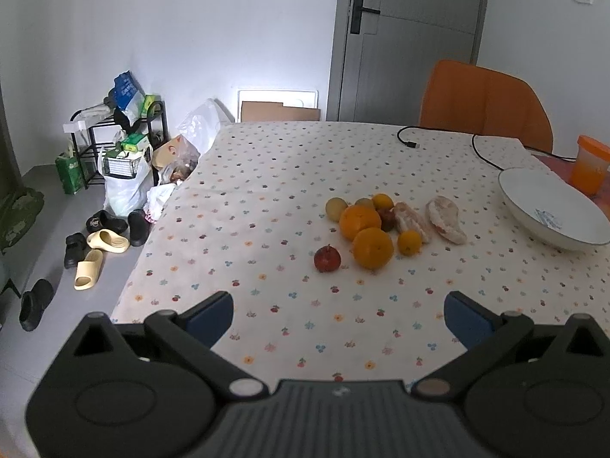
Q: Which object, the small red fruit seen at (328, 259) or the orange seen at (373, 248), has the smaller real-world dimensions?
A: The small red fruit
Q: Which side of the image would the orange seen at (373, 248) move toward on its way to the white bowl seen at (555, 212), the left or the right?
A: Right
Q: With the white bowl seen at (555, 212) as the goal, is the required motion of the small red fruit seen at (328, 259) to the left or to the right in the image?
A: Right
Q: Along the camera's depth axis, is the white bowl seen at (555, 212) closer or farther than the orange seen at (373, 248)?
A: Farther
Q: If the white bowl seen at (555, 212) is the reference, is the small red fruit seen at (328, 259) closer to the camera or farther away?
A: Closer
